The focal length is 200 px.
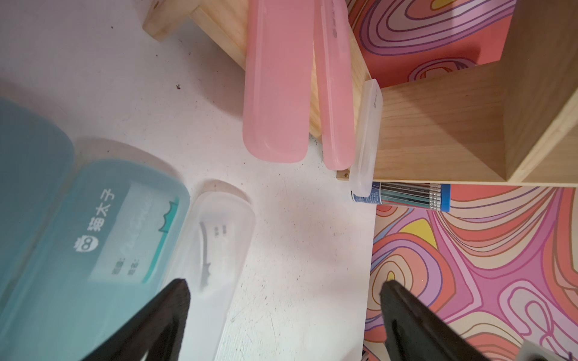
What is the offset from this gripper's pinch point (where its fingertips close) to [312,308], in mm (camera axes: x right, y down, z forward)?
(41, 181, 285)

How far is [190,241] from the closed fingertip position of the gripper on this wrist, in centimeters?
12.9

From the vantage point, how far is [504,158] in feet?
0.97

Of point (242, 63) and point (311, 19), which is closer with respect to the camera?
point (242, 63)

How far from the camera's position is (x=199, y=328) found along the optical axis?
0.20 meters

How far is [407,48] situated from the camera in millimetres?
470

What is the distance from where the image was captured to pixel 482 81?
341mm

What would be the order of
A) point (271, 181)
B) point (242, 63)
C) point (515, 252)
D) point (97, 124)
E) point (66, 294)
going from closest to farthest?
point (66, 294) → point (97, 124) → point (242, 63) → point (271, 181) → point (515, 252)

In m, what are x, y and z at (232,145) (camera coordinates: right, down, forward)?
(-0.067, -0.035, 0.236)

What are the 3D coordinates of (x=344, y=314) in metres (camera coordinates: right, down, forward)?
(0.135, 0.320, 0.502)

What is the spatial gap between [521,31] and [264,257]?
41.8 centimetres

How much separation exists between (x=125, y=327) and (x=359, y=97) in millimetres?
403

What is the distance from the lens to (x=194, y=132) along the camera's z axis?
0.651ft

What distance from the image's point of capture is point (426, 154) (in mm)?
359

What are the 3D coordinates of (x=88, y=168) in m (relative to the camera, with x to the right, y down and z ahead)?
(-0.129, -0.006, 0.129)

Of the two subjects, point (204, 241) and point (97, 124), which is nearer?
point (97, 124)

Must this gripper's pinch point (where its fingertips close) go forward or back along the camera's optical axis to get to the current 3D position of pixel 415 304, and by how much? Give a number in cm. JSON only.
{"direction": "back", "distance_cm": 2.0}

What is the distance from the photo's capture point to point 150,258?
6.22 inches

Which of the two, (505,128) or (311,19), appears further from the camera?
(505,128)

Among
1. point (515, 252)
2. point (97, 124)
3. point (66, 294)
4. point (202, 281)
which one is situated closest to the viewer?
point (66, 294)

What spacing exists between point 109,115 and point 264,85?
0.382 ft

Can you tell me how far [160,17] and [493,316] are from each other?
863 mm

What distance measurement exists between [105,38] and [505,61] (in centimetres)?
48.8

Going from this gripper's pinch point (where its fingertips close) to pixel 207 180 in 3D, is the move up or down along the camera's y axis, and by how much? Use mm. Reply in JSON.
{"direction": "up", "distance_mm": 47}

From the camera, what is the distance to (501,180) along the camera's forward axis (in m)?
0.29

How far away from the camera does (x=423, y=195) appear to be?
0.43 metres

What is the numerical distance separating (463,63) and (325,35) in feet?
1.48
